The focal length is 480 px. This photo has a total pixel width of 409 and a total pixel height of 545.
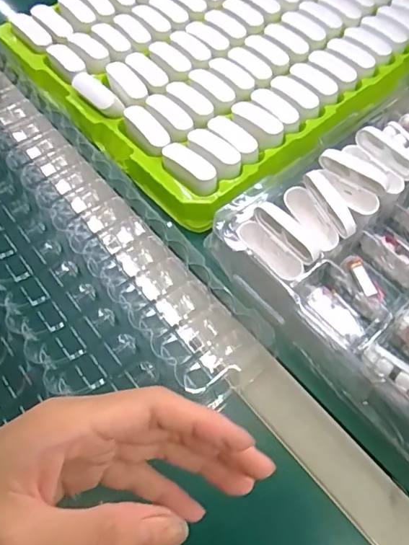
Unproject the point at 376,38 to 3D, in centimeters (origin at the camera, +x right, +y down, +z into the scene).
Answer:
(20.6, -28.1, 54.3)

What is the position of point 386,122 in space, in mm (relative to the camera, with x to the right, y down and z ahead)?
(181, -149, 454)

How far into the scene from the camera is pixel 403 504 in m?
0.341

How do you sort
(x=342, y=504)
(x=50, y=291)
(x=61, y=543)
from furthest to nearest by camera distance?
(x=50, y=291), (x=342, y=504), (x=61, y=543)

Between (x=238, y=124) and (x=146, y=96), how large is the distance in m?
0.109

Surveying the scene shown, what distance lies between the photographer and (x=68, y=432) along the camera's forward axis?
203 mm

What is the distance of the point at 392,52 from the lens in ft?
1.719

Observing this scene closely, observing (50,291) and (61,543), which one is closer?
(61,543)

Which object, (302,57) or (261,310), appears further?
(302,57)

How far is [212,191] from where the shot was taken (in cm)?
45.5

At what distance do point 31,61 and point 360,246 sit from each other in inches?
17.41

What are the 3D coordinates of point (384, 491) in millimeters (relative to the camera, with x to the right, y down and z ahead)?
(131, 158, 347)

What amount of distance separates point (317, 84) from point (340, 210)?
0.696 ft

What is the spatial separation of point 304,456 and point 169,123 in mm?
339

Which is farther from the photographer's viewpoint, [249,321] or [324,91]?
[324,91]

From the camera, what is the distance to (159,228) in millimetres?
441

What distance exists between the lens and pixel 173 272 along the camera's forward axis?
1.446 ft

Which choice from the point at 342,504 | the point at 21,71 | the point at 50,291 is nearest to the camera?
the point at 342,504

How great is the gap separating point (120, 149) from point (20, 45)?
21.0 centimetres

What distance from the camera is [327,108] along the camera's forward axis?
50.0 centimetres

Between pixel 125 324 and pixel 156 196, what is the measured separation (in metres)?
0.139

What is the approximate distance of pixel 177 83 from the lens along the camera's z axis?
20.78 inches

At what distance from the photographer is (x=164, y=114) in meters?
0.504
